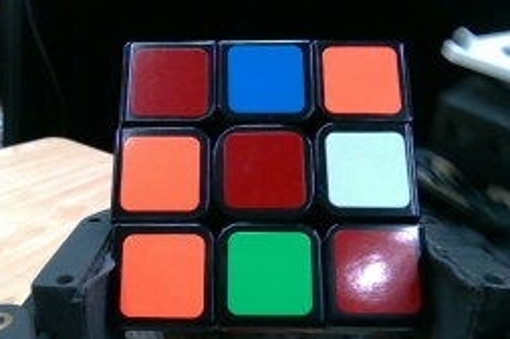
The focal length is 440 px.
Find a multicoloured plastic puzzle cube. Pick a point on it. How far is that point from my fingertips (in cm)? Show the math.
Where the fingertips would meet: at (248, 261), depth ≈ 11.4 cm
Multicoloured plastic puzzle cube: at (267, 206), depth ≈ 9.0 cm
Ahead = object depth - fingertip depth = 9.0 - 11.4 = -2.4 cm
Right of the fingertips ≈ 0.2 cm
Down from the fingertips ≈ -1.3 cm
Straight-line distance = √(ahead² + right² + down²) = √((-2.4)² + 0.2² + (-1.3)²) = 2.7 cm
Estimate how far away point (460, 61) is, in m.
0.17
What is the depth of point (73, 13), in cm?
133.4
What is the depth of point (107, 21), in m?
1.30
